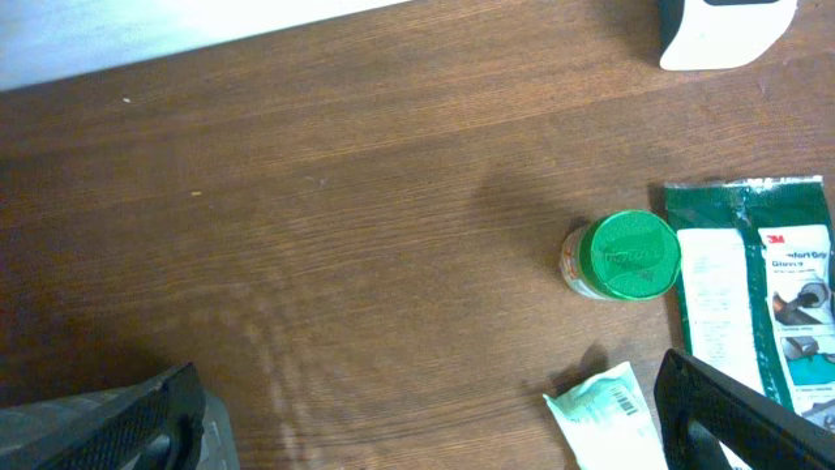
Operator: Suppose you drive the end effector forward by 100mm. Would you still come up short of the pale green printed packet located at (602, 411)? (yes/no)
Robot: yes
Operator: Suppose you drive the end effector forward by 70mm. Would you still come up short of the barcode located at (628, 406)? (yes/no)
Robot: yes
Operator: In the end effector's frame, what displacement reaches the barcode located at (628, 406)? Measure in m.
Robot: 0.169 to the right; 0.201 down; 0.173 forward
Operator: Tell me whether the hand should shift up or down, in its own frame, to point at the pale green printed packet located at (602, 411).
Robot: down
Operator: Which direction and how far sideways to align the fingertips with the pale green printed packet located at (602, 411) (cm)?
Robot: 14.8 to the right
